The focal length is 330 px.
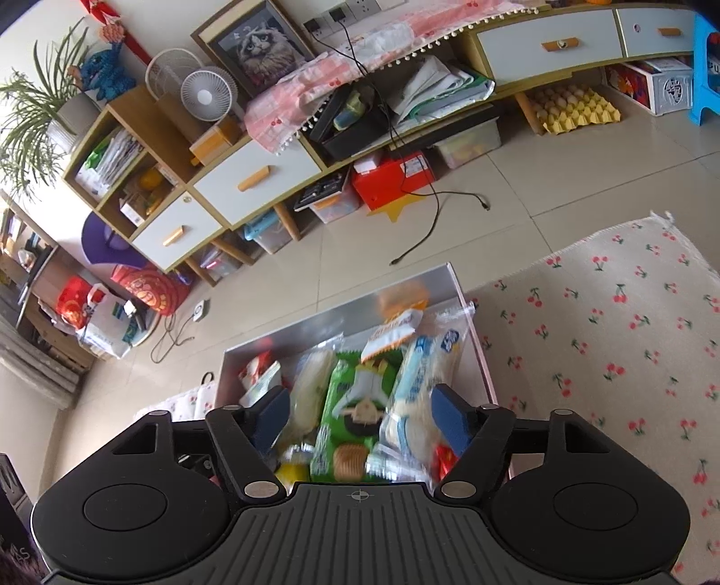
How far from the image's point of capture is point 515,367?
0.759ft

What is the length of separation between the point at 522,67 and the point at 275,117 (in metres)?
0.668

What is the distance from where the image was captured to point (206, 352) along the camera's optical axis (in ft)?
3.477

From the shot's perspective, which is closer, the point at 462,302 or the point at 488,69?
the point at 462,302

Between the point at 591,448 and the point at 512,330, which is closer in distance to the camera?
the point at 591,448

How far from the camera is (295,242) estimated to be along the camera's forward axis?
1.128 meters

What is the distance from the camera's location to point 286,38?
755 mm

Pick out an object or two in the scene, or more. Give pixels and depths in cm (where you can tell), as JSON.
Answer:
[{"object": "orange-and-white packet", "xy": [392, 333], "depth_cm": 24.6}, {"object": "clear blue-printed packet", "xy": [423, 374]}, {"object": "cherry-print mat", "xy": [608, 342], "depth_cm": 20.0}, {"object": "green packet", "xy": [356, 405], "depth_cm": 22.5}, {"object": "box", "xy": [333, 317], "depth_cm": 30.6}]

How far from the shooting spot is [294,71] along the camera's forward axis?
772 millimetres

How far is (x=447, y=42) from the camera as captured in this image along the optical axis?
722 mm

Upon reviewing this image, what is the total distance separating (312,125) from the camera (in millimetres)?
781

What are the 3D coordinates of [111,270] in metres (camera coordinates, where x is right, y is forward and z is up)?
(-1.239, 1.322, 0.201)

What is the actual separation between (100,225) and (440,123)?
1.287 m

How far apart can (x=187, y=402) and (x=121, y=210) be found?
37.57 inches

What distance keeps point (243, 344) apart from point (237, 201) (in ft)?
2.510

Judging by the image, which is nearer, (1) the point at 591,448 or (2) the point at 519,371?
(1) the point at 591,448

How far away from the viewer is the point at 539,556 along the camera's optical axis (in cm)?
3.7

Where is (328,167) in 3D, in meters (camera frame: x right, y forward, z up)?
(-0.094, 0.886, 0.406)
